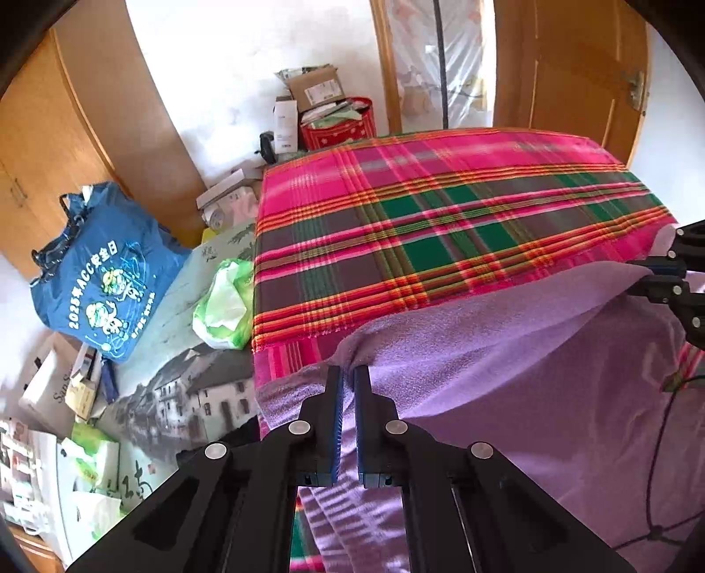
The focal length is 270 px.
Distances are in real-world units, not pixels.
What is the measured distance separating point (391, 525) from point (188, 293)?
480 mm

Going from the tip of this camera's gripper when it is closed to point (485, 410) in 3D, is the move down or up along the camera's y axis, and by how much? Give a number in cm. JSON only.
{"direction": "down", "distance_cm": 2.9}

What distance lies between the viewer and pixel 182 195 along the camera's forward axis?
0.873 m

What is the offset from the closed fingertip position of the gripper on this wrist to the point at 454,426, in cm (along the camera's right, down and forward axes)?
(6.0, 3.6, 0.8)

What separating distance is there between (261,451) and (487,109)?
200.6 centimetres

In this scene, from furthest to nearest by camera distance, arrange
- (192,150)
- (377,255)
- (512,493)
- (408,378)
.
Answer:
(192,150), (377,255), (408,378), (512,493)

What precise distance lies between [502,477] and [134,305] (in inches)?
21.11

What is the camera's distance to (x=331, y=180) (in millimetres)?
326

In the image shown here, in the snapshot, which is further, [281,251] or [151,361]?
[151,361]

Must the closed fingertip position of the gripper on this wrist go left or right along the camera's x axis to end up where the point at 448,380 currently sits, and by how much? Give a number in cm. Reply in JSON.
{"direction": "right", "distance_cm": 5.1}

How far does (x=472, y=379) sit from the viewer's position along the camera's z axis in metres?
0.134

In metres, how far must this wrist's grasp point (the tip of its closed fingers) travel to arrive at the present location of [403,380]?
0.027

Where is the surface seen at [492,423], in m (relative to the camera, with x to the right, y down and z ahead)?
(0.083, 0.071, 0.134)

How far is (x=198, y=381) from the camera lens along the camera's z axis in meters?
0.336

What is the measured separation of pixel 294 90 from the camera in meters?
0.786

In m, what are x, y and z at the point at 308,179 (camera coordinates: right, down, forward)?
(-0.058, -0.167, 0.337)

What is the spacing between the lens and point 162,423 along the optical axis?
306 millimetres

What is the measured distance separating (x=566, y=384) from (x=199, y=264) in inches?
22.66

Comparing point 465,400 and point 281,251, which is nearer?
point 465,400

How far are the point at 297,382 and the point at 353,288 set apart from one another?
116 millimetres

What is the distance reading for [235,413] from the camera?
0.304 m

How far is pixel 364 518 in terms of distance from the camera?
121 mm

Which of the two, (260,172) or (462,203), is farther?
(260,172)

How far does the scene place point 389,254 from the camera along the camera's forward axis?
24.0cm

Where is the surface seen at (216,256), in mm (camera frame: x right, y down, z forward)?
(-265, -91, 479)

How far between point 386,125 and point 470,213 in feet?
3.703

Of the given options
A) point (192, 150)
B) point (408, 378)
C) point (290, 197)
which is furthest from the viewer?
point (192, 150)
